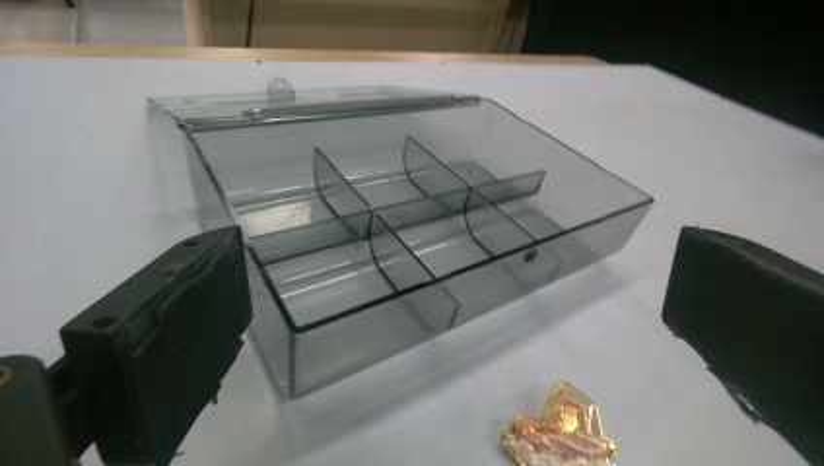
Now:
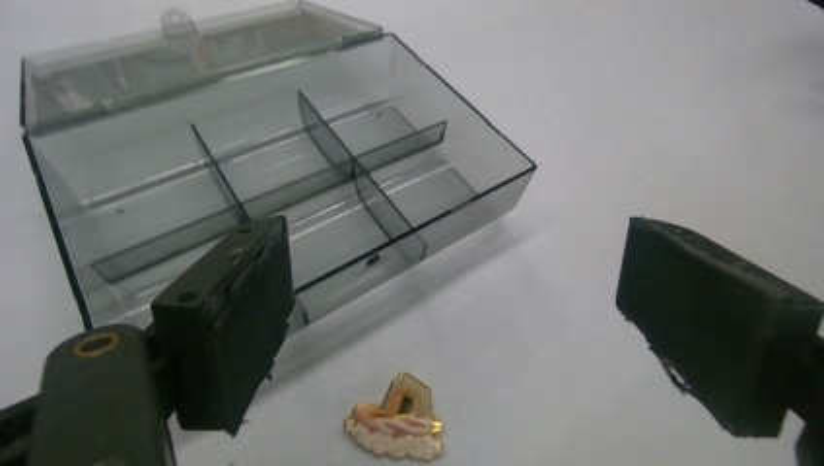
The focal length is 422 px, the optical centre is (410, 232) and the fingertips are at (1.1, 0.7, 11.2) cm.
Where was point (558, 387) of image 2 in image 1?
[720, 423]
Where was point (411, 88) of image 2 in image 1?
[504, 145]
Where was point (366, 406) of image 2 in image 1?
[526, 419]
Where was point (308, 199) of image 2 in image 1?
[421, 223]
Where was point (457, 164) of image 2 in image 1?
[552, 213]
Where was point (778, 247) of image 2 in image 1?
out of view
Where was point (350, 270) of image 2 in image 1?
[506, 263]
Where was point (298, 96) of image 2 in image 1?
[406, 140]
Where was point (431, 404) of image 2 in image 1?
[598, 422]
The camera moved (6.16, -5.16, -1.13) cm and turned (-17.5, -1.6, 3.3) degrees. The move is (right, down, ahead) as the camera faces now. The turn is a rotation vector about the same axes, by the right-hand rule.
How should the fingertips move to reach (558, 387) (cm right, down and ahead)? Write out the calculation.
In image 1: (720, 423)
Lens distortion: small
Without the rotation = (720, 423) rotated by (17.5, 1.6, -3.3) degrees = (720, 268)
Parallax in x = 720 − 558 = 162 px
Pixels from centre = 720 − 410 = 310 px
Depth = (focal length × move right − pixels from centre × move ahead) / parallax = (422 × 6.16 − 310 × (-1.13)) / 162 = (2599.52 − (-350.3)) / 162 = 2949.82 / 162 = 18.2 cm
Right of the camera = (x − centre x) × depth / focal length = (558 − 410) × 18.2 / 422 = 6.4 cm
Down from the camera = (y − centre y) × depth / focal length = (387 − 232) × 18.2 / 422 = 6.7 cm
Offset = (right, down, depth) − fingertips = (6.4, 6.7, 18.2) − (1.1, 0.7, 11.2) = (5.3, 6.0, 7.0) cm
Between the fingers? no
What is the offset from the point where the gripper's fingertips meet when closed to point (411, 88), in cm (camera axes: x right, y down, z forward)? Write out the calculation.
In image 1: (504, 145)
Lens distortion: small
Without the rotation = (504, 145) rotated by (17.5, 1.6, -3.3) degrees = (519, -11)
Parallax in x = 519 − 411 = 108 px
Pixels from centre = 519 − 410 = 109 px
Depth = (focal length × move right − pixels from centre × move ahead) / parallax = (422 × 6.16 − 109 × (-1.13)) / 108 = (2599.52 − (-123.17)) / 108 = 2722.69 / 108 = 25.2 cm
Right of the camera = (x − centre x) × depth / focal length = (411 − 410) × 25.2 / 422 = 0.1 cm
Down from the camera = (y − centre y) × depth / focal length = (88 − 232) × 25.2 / 422 = -8.6 cm
Offset = (right, down, depth) − fingertips = (0.1, -8.6, 25.2) − (1.1, 0.7, 11.2) = (-1.0, -9.3, 14.0) cm
Between the fingers? no
